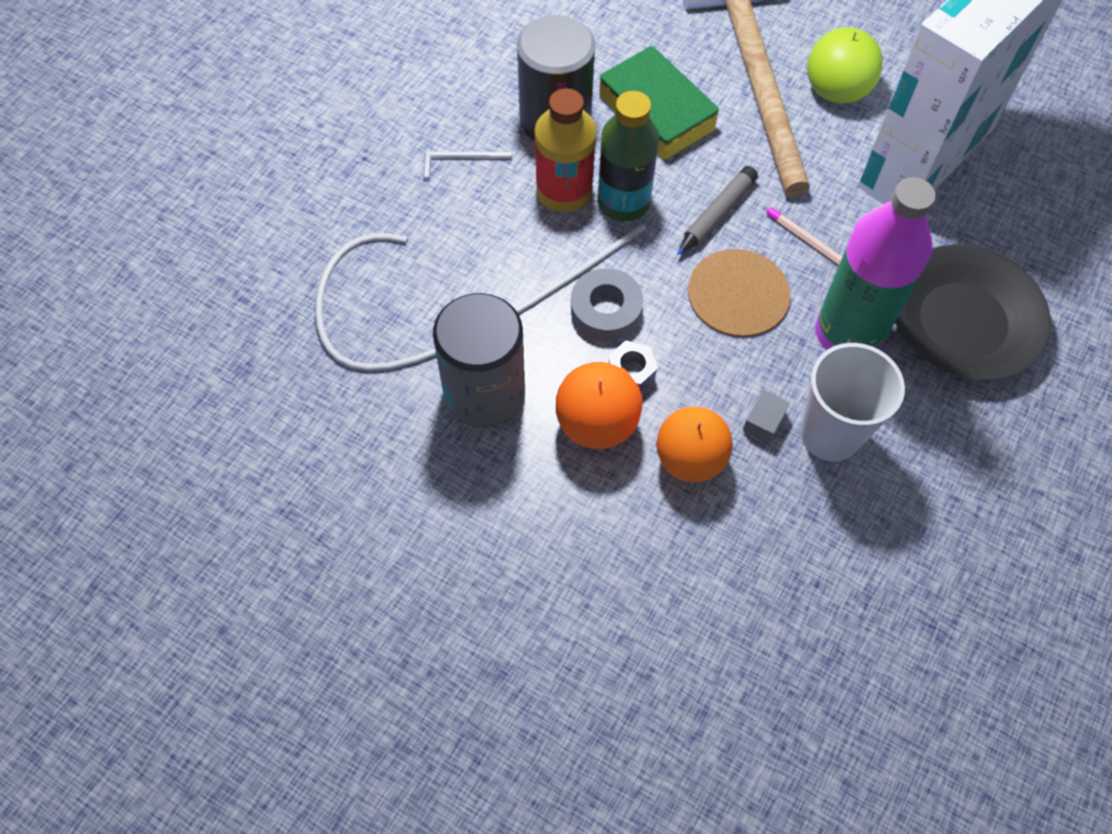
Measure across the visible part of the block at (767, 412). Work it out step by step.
Physical span ~ 4.1 cm
Edges: (755, 435), (777, 395)
Apparent span = sqrt((777 - 755)**2 + (435 - 395)**2) = 46 px
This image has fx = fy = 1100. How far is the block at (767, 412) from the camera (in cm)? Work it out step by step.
Distance from the camera = focal length * physical span / apparent span = 1100 * 4.1 / 46 = 98.0 cm
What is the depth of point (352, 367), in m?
0.993
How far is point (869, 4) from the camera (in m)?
1.206
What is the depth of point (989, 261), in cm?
103.4
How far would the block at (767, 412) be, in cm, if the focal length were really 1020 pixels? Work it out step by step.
Distance from the camera = focal length * physical span / apparent span = 1020 * 4.1 / 46 = 90.9 cm
